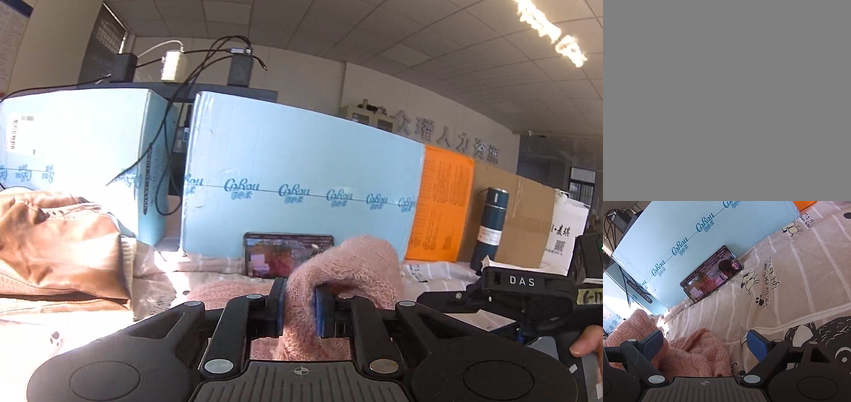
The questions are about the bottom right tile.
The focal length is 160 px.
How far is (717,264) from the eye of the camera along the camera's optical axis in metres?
0.384

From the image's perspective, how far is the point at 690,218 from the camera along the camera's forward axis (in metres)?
0.337

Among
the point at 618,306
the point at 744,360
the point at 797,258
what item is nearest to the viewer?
the point at 744,360

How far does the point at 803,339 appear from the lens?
5.62 inches

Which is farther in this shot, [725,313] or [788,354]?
[725,313]

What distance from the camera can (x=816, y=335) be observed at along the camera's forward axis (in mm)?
135

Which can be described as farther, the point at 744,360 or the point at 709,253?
the point at 709,253

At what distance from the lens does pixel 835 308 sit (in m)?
0.132

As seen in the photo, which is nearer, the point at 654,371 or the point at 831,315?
the point at 654,371

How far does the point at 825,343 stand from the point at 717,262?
0.313 metres

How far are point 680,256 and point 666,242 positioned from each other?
52 millimetres

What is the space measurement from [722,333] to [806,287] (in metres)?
0.139

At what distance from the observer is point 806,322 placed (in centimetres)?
15.3

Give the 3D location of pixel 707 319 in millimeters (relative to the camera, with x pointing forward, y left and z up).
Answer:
(311, 37, -35)

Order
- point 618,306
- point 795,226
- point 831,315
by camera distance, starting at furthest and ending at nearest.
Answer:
1. point 618,306
2. point 795,226
3. point 831,315

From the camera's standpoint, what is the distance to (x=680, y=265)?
0.395m

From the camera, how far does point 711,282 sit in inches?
15.69

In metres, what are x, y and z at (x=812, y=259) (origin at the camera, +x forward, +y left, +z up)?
(0.199, -0.123, 0.056)

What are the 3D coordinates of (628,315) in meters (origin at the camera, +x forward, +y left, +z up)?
(0.536, 0.371, -0.059)

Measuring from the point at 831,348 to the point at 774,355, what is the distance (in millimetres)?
75

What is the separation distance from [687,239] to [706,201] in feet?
0.339

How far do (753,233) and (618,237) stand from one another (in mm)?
443

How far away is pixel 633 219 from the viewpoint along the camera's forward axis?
1.177ft
